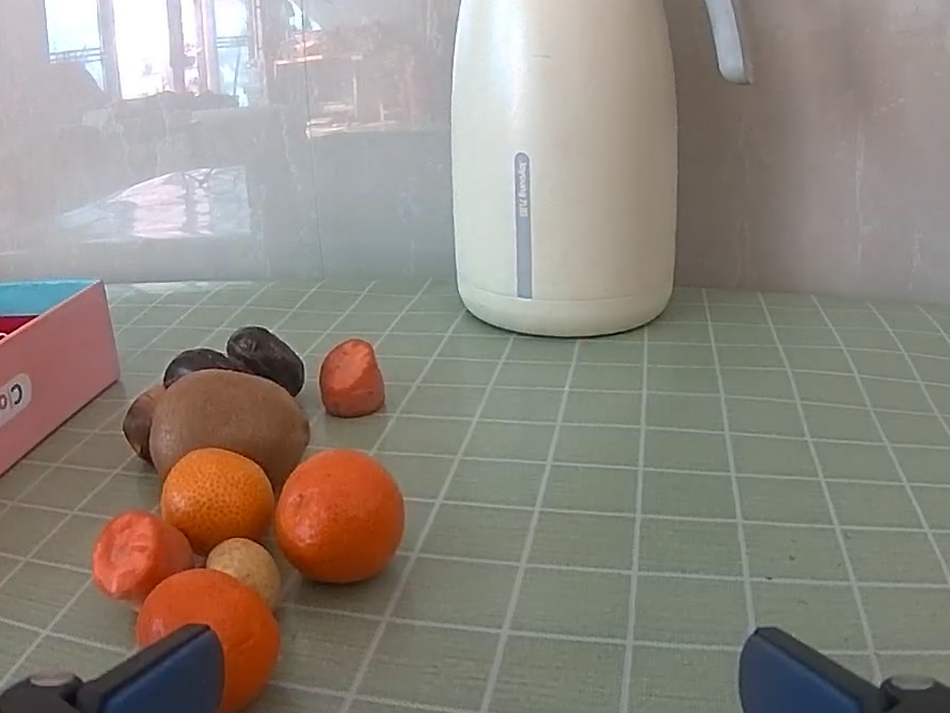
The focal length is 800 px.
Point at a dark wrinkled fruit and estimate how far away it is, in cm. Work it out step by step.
Location: (256, 350)
Opposite edges: (230, 336), (305, 376)
Span in pixels = sqrt((305 - 230)^2 + (376 - 336)^2) = 85 px
Physical span: about 3.9 cm
Distance = focal length * physical span / span in pixels = 800 * 3.9 / 85 = 36.7 cm
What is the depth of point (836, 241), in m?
0.488
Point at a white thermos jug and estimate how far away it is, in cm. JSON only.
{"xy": [565, 75], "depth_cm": 36.3}
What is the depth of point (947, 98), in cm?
42.3
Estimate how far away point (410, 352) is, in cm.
41.6
